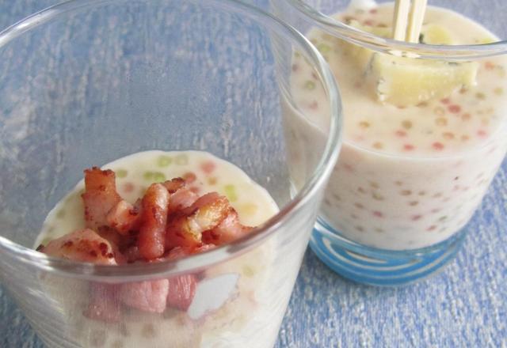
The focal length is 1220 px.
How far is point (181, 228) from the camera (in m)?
0.310
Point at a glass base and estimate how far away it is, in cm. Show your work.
Location: (379, 259)
Edges: (310, 247), (451, 259)
Size in the image = √((451 - 310)² + (259 - 247)²) = 142 px
Actual size ≈ 4.4 cm
Distance = focal length × actual size / size in the image = 1220 × 4.4 / 142 = 37.8 cm
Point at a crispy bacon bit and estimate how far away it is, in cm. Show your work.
Location: (81, 247)
Edges: (46, 245), (114, 251)
Size in the image = √((114 - 46)² + (251 - 245)²) = 68 px
Actual size ≈ 1.7 cm
Distance = focal length × actual size / size in the image = 1220 × 1.7 / 68 = 30.5 cm
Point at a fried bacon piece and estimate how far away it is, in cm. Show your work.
Location: (153, 221)
Edges: (149, 259), (158, 183)
Size in the image = √((158 - 149)² + (259 - 183)²) = 77 px
Actual size ≈ 2.0 cm
Distance = focal length × actual size / size in the image = 1220 × 2.0 / 77 = 31.7 cm
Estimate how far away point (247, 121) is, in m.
0.345
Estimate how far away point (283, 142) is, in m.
0.349
